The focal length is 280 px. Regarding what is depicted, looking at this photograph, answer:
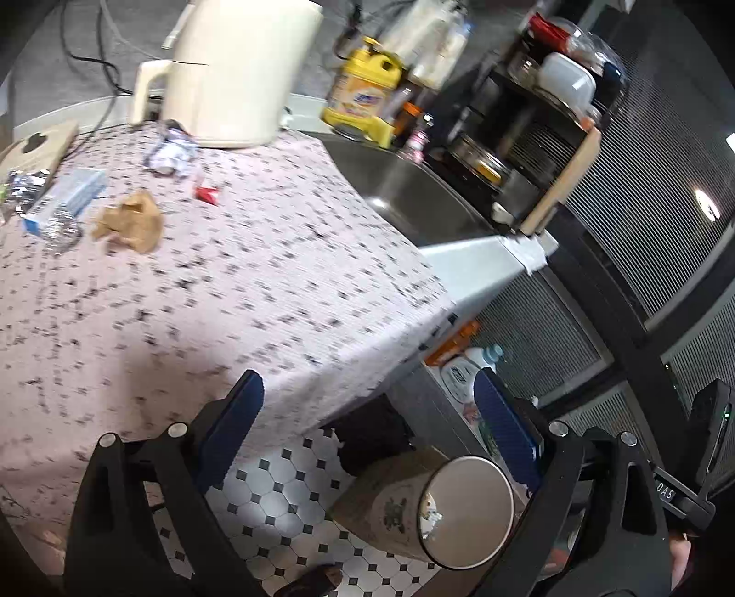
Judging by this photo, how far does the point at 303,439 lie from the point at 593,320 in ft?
3.59

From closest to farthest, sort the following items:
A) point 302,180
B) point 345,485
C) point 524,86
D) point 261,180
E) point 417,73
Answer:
point 261,180 < point 302,180 < point 524,86 < point 417,73 < point 345,485

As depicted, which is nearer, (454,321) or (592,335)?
(454,321)

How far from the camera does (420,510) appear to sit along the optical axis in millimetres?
356

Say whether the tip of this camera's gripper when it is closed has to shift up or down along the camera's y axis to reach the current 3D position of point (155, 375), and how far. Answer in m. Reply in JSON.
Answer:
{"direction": "down", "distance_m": 0.020}

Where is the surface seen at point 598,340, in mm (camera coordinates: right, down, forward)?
(686, 134, 622)

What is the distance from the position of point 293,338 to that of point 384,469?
78.8 centimetres

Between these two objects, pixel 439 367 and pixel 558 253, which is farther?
pixel 439 367

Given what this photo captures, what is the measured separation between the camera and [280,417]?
0.814 ft

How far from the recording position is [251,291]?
0.23 m

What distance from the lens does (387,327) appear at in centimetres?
26.5

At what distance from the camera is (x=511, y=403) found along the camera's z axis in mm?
83

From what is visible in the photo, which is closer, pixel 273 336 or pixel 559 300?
pixel 273 336

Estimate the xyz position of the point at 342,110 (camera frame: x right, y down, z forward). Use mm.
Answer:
(-59, -442, 572)

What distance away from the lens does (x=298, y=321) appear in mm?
229

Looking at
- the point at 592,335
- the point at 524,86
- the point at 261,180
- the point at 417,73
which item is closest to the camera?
the point at 261,180

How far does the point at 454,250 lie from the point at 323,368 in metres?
0.30

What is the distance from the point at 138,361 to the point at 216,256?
12.1cm

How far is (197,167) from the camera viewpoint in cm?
30.1

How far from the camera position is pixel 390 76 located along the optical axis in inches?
21.51

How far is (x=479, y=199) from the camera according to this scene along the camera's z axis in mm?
602

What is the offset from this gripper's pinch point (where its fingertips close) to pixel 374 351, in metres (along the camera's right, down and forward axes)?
(0.007, 0.017, 0.123)

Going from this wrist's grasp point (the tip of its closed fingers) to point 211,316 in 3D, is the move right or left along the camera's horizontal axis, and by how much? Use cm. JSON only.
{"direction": "left", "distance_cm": 12.1}

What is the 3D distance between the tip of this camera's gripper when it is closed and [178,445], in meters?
0.09

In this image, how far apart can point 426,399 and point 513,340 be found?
0.40 m

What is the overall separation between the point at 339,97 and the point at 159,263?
0.57 m

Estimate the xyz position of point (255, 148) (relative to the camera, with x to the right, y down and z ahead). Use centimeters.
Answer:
(-17.5, -23.0, 37.6)
